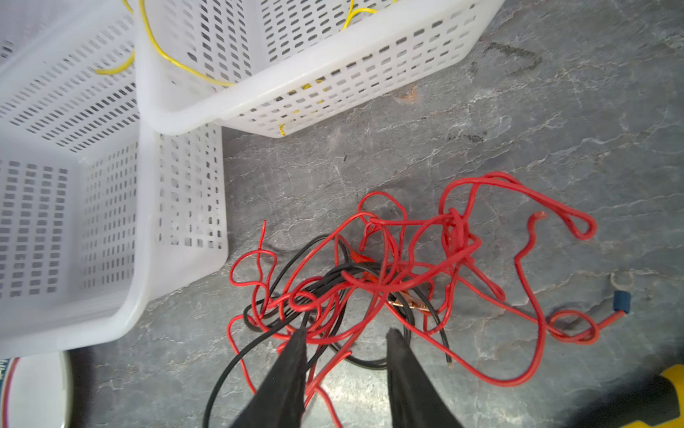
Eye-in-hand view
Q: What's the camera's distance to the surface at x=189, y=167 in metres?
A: 0.201 metres
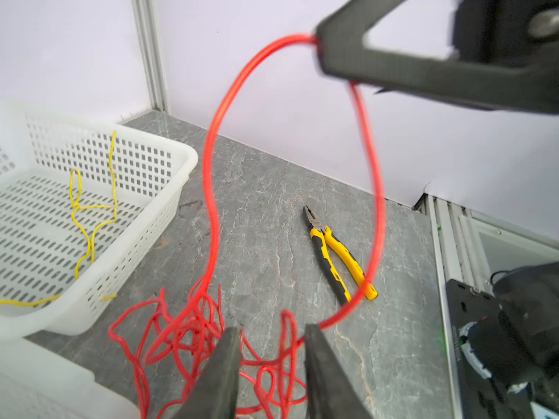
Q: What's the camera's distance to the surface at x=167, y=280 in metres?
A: 0.302 metres
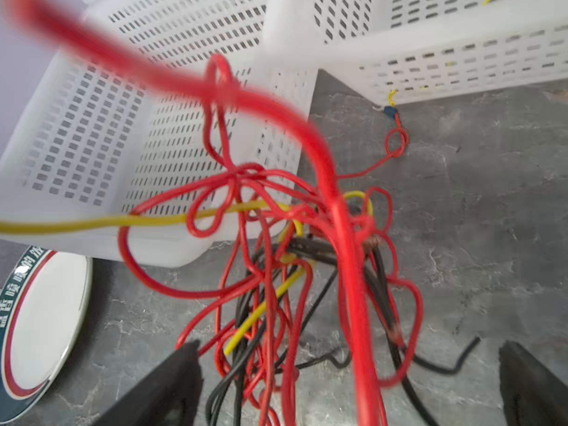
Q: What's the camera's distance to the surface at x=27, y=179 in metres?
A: 0.405 metres
